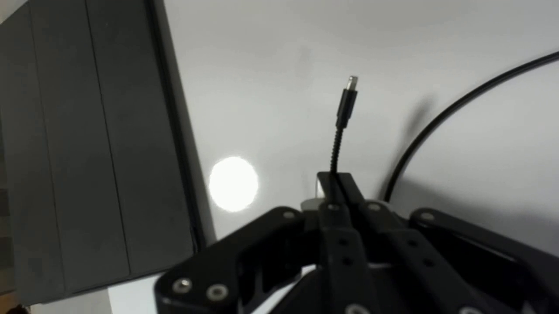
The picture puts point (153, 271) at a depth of 25 centimeters.
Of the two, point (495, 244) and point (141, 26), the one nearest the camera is point (495, 244).
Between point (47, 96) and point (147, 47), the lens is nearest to point (147, 47).
